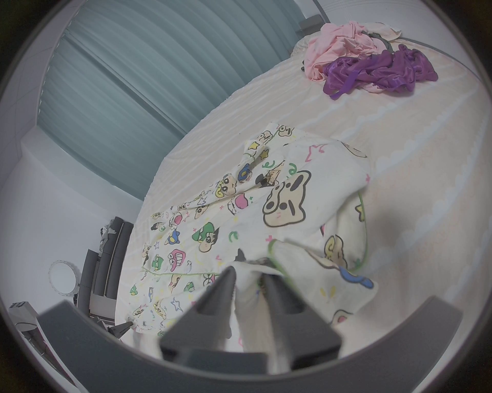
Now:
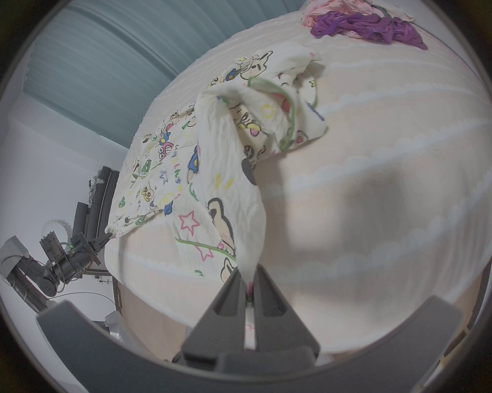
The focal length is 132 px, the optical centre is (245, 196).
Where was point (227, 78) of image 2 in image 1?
[239, 178]
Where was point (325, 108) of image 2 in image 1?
[376, 259]
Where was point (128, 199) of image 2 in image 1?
[140, 291]
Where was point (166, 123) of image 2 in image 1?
[175, 213]
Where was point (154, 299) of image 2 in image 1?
out of view
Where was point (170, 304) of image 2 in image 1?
out of view
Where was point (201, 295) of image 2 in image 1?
out of view
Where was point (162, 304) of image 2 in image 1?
out of view
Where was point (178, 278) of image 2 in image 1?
out of view
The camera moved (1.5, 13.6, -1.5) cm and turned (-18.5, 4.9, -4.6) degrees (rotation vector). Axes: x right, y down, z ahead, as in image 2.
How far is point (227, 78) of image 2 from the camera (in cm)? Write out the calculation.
Same point in image 1: (239, 178)
Lens distortion: too large to triangulate
Depth ≈ 19.9 cm
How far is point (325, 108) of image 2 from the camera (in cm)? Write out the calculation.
Same point in image 1: (376, 259)
Lens distortion: too large to triangulate
Depth ≈ 11.8 cm
